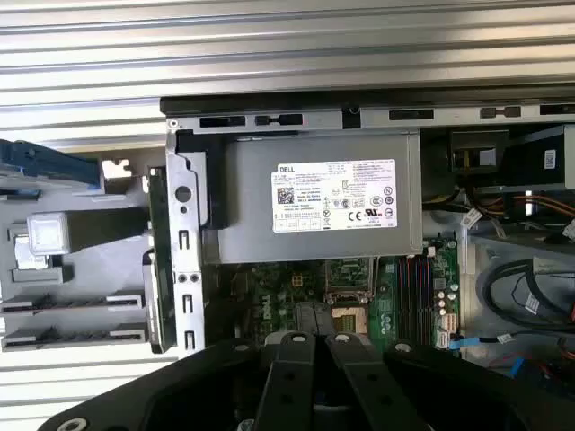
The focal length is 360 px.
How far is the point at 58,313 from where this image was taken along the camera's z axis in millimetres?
371

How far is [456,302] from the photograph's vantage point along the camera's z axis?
374 mm

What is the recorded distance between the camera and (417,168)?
0.223 metres

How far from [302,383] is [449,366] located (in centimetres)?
4.4

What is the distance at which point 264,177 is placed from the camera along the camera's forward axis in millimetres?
221

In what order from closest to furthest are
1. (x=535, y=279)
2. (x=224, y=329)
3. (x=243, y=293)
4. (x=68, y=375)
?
(x=224, y=329) → (x=243, y=293) → (x=535, y=279) → (x=68, y=375)

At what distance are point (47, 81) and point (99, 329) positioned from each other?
0.268 meters

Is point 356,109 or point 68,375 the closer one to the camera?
point 356,109

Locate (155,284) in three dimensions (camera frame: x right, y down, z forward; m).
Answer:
(-0.113, 0.055, 0.301)

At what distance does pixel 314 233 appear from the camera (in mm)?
224

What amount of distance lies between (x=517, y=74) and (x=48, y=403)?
61.6cm

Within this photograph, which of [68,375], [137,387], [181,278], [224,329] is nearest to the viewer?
[137,387]

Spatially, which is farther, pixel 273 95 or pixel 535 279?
pixel 535 279

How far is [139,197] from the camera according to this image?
1.207 ft

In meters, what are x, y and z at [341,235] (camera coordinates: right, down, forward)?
(0.034, 0.010, 0.224)

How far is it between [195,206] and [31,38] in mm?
323

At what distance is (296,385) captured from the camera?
88mm

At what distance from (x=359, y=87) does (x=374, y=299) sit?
0.728 ft

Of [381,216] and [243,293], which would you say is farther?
[243,293]

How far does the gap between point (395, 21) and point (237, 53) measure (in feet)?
0.550

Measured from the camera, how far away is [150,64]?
1.208 feet

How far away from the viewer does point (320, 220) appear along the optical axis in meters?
0.223

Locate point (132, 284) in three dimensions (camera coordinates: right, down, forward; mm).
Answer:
(-164, 68, 372)
